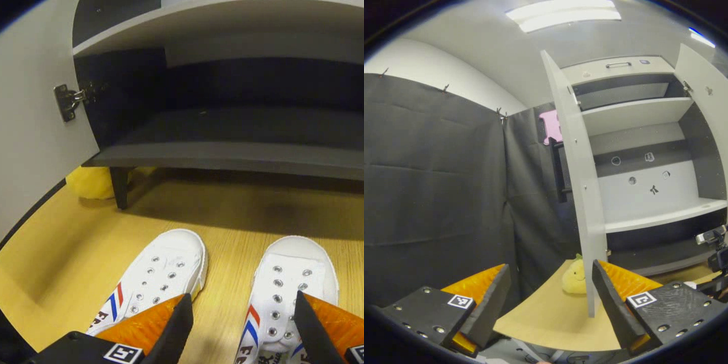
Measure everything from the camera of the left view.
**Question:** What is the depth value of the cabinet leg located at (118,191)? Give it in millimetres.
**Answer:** About 340 mm from the camera.

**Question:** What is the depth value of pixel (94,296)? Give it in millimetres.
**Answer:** About 223 mm from the camera.

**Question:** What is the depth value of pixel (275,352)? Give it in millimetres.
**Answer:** About 100 mm from the camera.

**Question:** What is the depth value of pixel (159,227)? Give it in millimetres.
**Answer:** About 303 mm from the camera.

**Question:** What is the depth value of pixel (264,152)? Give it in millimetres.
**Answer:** About 195 mm from the camera.

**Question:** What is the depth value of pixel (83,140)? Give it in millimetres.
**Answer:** About 271 mm from the camera.

